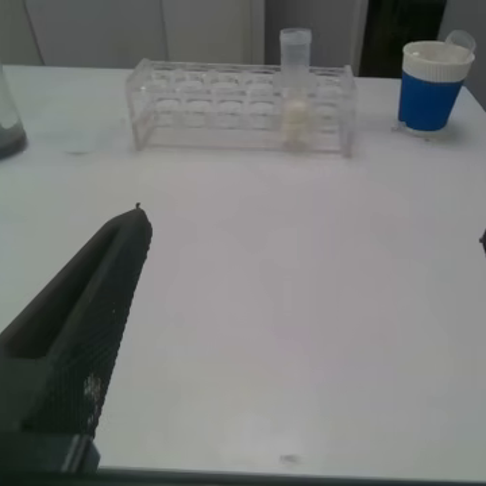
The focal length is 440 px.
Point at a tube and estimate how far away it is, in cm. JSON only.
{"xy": [294, 93], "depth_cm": 46.6}
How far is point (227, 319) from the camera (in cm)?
30.9
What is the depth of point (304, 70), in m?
0.46
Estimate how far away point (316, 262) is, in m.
0.35
